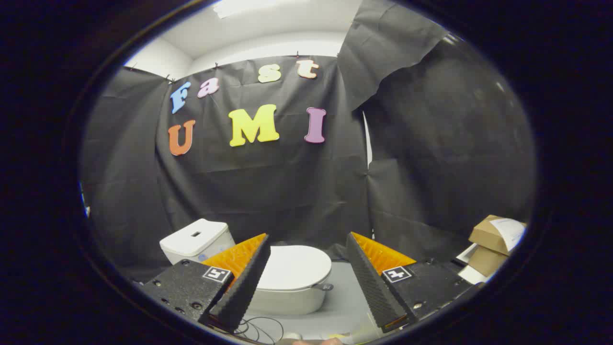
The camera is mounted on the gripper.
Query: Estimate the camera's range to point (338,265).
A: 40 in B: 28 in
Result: A
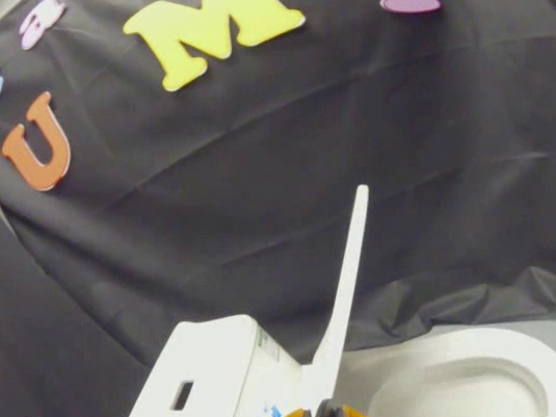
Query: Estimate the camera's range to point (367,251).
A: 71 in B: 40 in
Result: B
